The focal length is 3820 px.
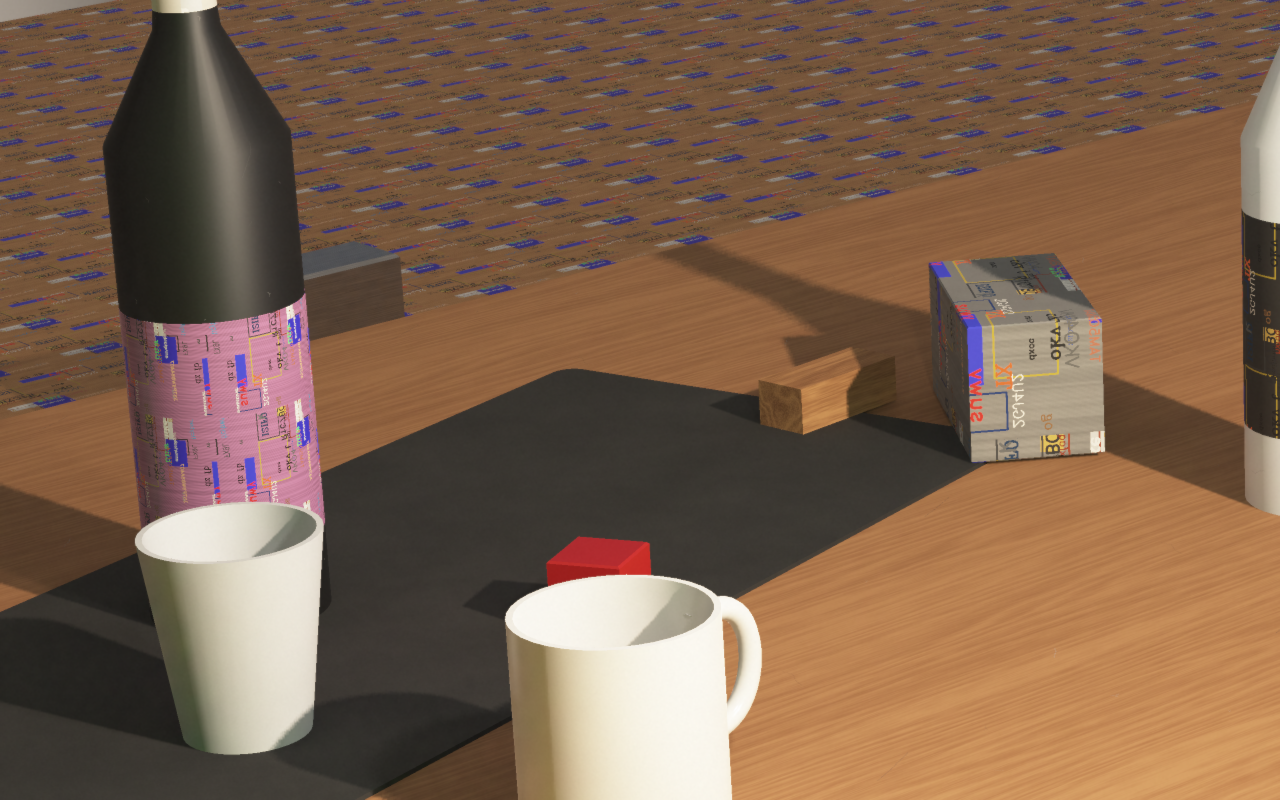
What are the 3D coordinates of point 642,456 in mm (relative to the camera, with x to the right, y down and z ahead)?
(1, 30, 2042)

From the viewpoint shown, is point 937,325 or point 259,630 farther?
point 937,325

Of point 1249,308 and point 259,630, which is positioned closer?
point 259,630

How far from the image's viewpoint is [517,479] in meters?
2.02

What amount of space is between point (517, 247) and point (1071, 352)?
2.98 meters

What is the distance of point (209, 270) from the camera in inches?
69.23

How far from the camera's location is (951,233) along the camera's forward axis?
2.46 meters

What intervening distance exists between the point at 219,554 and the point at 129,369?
5.21 inches

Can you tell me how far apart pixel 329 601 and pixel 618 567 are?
6.42 inches

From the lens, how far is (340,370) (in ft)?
7.35

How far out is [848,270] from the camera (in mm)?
2388

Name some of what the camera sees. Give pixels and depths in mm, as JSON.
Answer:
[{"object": "mug", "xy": [626, 694], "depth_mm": 1524}, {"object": "block", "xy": [827, 390], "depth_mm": 2071}]

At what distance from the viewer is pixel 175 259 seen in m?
1.76

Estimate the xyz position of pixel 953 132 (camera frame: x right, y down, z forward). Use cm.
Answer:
(44.4, -37.9, 541.4)

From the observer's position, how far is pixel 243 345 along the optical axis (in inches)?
69.78

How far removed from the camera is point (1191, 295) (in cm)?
228.8

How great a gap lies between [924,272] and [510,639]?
0.87 metres

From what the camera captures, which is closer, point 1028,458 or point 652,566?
point 652,566
